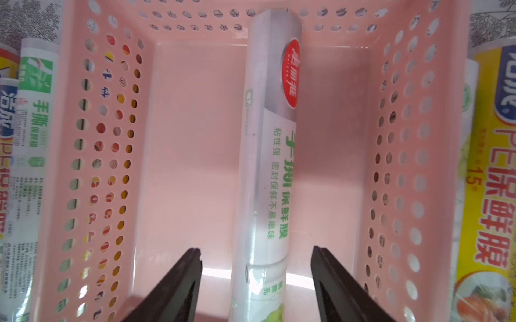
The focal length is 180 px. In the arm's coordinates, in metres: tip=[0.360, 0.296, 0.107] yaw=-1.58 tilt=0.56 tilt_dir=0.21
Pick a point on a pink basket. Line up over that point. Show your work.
Pink basket: at (405, 139)
Going straight down, the gripper lands at: (263, 234)
Gap right in the picture ≈ 0.100 m
Gap up in the picture ≈ 0.067 m
Picture right, in the arm's axes = (cos(yaw), sin(yaw)) = (cos(-1.58), sin(-1.58)) = (-0.009, -1.000)
Picture up, in the arm's axes = (-sin(yaw), cos(yaw)) = (1.000, -0.009)
Move = gap right × picture right + gap up × picture up = 0.100 × (-0.009, -1.000) + 0.067 × (1.000, -0.009) = (0.066, -0.101) m
New position = tip + move = (0.360, 0.296) + (0.066, -0.101) = (0.426, 0.195) m
Distance to move = √(0.066² + (-0.101)²) = 0.121 m
Lined up before the move (within 0.02 m)? 0.121 ≥ 0.02, so no
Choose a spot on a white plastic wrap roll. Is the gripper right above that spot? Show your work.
White plastic wrap roll: at (267, 139)
Going straight down, the gripper lands at: (263, 234)
Gap right in the picture ≈ 0.003 m
Gap up in the picture ≈ 0.068 m
Picture right, in the arm's axes = (cos(yaw), sin(yaw)) = (cos(-1.58), sin(-1.58)) = (-0.009, -1.000)
Picture up, in the arm's axes = (-sin(yaw), cos(yaw)) = (1.000, -0.009)
Move = gap right × picture right + gap up × picture up = 0.003 × (-0.009, -1.000) + 0.068 × (1.000, -0.009) = (0.068, -0.004) m
New position = tip + move = (0.360, 0.296) + (0.068, -0.004) = (0.428, 0.292) m
Distance to move = √(0.068² + (-0.004)²) = 0.068 m
Lined up (within 0.02 m)? 0.068 ≥ 0.02, so no
